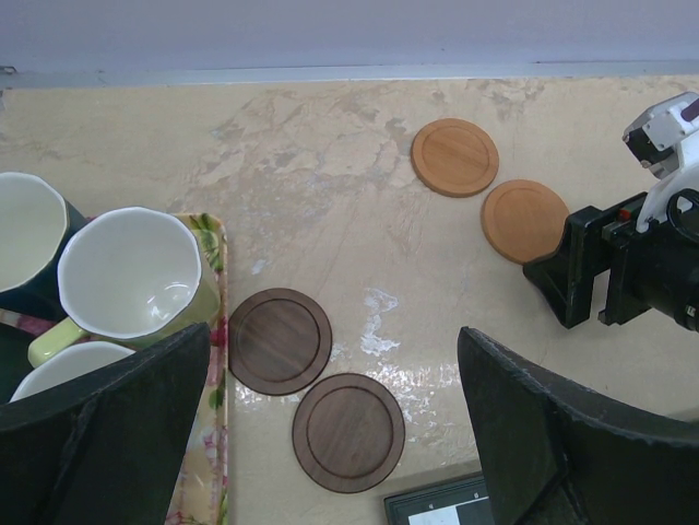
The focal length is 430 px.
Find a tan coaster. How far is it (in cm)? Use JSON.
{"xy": [454, 158], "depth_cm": 43.0}
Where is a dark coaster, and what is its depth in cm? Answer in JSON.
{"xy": [280, 343], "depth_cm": 35.7}
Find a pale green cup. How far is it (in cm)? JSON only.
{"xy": [137, 281], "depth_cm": 31.7}
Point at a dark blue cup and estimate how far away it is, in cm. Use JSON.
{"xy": [39, 221], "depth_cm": 26.9}
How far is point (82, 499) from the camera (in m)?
0.08
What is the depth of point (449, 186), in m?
0.42
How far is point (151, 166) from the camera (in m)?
0.41
